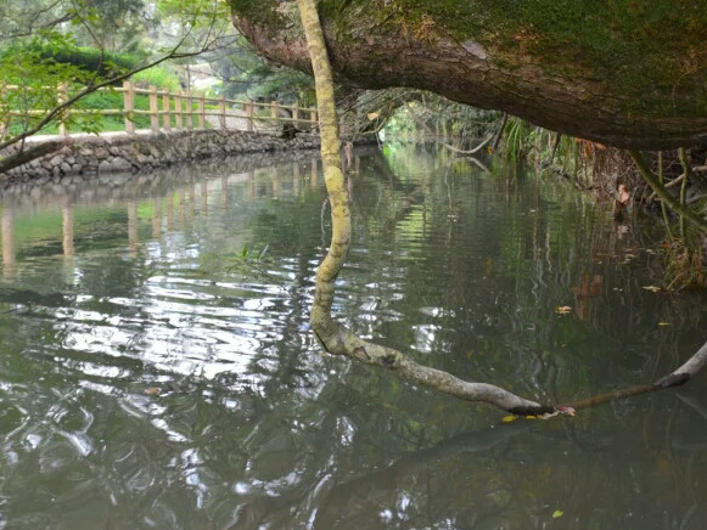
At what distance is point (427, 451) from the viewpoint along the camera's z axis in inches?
133

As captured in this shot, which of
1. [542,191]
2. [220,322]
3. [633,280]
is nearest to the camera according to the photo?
[220,322]

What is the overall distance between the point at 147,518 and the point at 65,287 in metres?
4.00

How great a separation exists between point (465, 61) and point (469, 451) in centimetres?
180

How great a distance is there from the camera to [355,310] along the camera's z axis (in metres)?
5.61

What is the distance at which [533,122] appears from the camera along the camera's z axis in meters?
2.47

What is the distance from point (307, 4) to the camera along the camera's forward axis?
2472 mm

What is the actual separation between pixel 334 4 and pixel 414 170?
18.3 m

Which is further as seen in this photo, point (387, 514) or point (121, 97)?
point (121, 97)

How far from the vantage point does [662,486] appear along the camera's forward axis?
3054 millimetres

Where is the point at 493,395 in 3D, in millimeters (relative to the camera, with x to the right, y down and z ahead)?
(514, 478, 2843)

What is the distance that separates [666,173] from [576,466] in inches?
218

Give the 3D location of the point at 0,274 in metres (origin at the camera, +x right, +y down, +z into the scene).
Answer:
(-3.14, 0.07, 7.08)

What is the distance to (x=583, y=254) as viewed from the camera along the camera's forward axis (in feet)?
25.2

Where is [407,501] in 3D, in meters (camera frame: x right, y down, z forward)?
(0.21, 0.90, 3.00)

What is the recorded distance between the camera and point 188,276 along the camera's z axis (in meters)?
6.83

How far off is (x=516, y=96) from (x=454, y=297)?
3.86m

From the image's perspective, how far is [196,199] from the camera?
13.1 m

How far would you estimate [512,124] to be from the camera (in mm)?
13010

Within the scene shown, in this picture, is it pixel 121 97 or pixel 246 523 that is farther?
pixel 121 97

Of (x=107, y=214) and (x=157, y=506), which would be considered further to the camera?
(x=107, y=214)

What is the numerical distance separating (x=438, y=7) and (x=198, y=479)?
6.78ft

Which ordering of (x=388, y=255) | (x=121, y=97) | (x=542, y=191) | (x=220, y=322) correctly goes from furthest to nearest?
(x=121, y=97) → (x=542, y=191) → (x=388, y=255) → (x=220, y=322)
